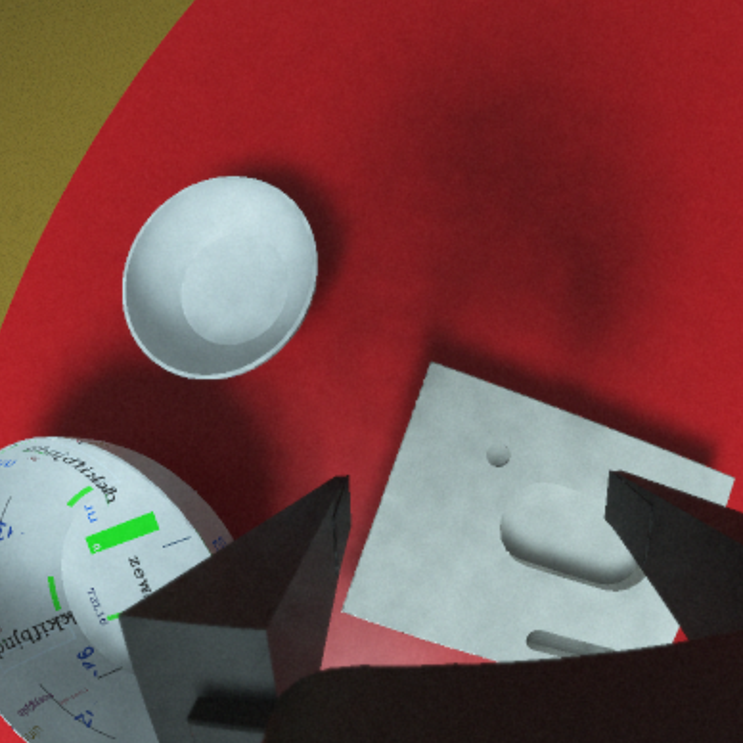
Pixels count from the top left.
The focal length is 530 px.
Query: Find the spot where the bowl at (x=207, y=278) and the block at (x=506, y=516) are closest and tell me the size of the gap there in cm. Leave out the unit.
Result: 5.1
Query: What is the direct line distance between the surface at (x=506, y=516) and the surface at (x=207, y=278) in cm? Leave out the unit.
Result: 16.6
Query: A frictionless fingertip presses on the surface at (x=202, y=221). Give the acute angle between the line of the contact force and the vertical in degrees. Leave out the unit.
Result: 49
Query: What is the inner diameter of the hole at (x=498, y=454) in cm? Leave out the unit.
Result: 0.9
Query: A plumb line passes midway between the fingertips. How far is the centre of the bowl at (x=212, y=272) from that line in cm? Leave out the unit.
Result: 13.0
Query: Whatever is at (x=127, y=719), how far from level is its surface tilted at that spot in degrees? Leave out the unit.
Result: 61
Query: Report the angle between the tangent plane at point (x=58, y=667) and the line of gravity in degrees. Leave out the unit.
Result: 30
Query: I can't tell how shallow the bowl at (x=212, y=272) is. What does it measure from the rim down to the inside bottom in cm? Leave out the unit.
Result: 2.5
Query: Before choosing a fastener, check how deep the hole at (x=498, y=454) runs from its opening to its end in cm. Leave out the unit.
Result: 0.3
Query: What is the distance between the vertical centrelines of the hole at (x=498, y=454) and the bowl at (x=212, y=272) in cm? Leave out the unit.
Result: 13.3
